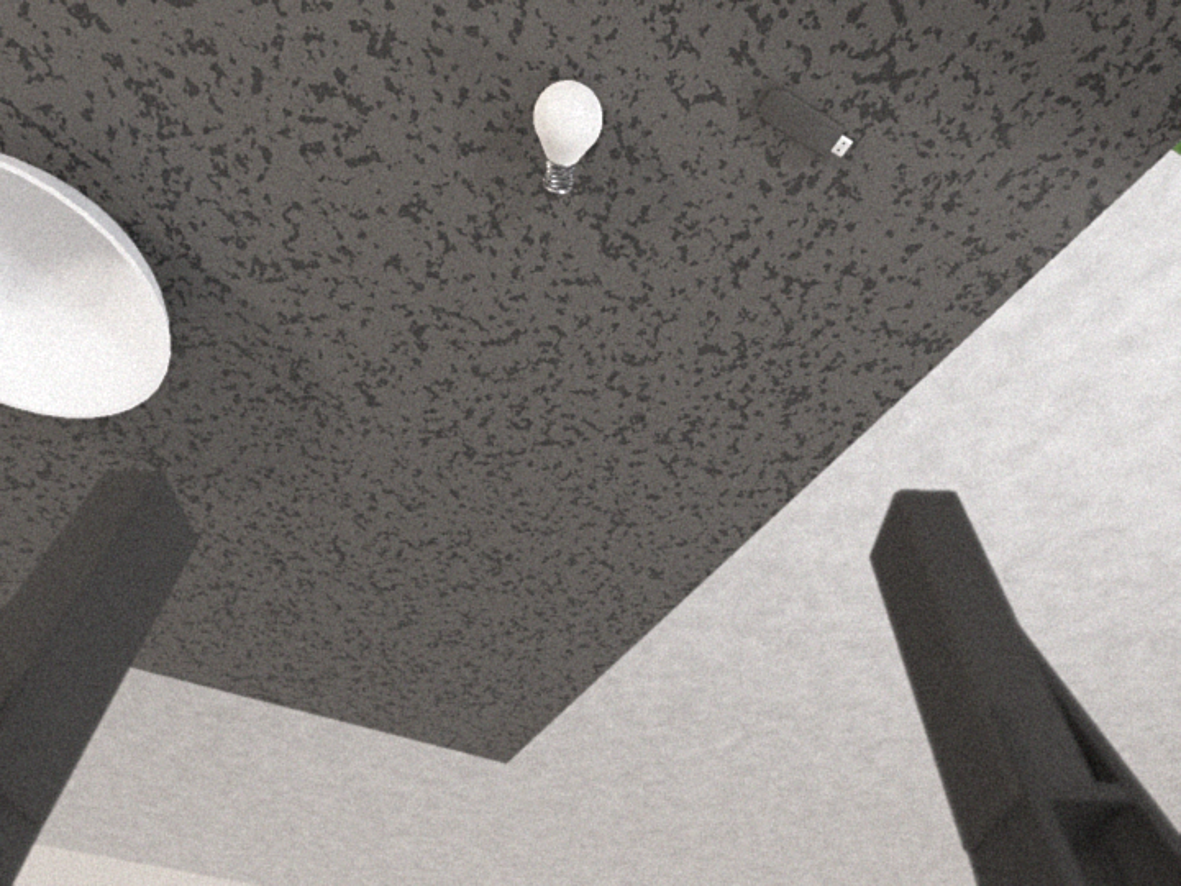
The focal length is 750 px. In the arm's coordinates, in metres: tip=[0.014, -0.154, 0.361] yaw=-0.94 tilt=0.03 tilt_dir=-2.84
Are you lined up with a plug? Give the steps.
Plug: pixel (802, 122)
Going straight down, the gripper lands at: (591, 13)
Offset right in the picture ≈ 0.094 m
Offset up in the picture ≈ -0.040 m
Picture right, in the arm's axes = (cos(yaw), sin(yaw)) = (cos(-0.94), sin(-0.94)) = (0.590, -0.808)
Picture up, in the arm's axes = (-sin(yaw), cos(yaw)) = (0.808, 0.590)
Move = offset right × picture right + offset up × picture up = 0.094 × (0.590, -0.808) + (-0.040) × (0.808, 0.590) = (0.023, -0.100) m
New position = tip + move = (0.014, -0.154) + (0.023, -0.100) = (0.037, -0.254) m
Length of the move = √(0.023² + (-0.100)²) = 0.103 m
Lined up (within 0.02 m)? 0.103 ≥ 0.02, so no
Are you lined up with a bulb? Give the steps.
Bulb: pixel (566, 130)
Going straight down, the gripper lands at: (591, 13)
Offset right in the picture ≈ -0.009 m
Offset up in the picture ≈ -0.037 m
Picture right, in the arm's axes = (cos(yaw), sin(yaw)) = (cos(-0.94), sin(-0.94)) = (0.590, -0.808)
Picture up, in the arm's axes = (-sin(yaw), cos(yaw)) = (0.808, 0.590)
Move = offset right × picture right + offset up × picture up = -0.009 × (0.590, -0.808) + (-0.037) × (0.808, 0.590) = (-0.035, -0.015) m
New position = tip + move = (0.014, -0.154) + (-0.035, -0.015) = (-0.021, -0.169) m
Length of the move = √((-0.035)² + (-0.015)²) = 0.038 m
Lined up (within 0.02 m)? 0.038 ≥ 0.02, so no
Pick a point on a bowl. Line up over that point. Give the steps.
Bowl: pixel (72, 302)
Going straight down, the gripper lands at: (591, 13)
Offset right in the picture ≈ -0.286 m
Offset up in the picture ≈ -0.144 m
Picture right, in the arm's axes = (cos(yaw), sin(yaw)) = (cos(-0.94), sin(-0.94)) = (0.590, -0.808)
Picture up, in the arm's axes = (-sin(yaw), cos(yaw)) = (0.808, 0.590)
Move = offset right × picture right + offset up × picture up = -0.286 × (0.590, -0.808) + (-0.144) × (0.808, 0.590) = (-0.285, 0.146) m
New position = tip + move = (0.014, -0.154) + (-0.285, 0.146) = (-0.271, -0.008) m
Length of the move = √((-0.285)² + 0.146²) = 0.320 m
Already lined up (within 0.02 m)? 0.320 ≥ 0.02, so no
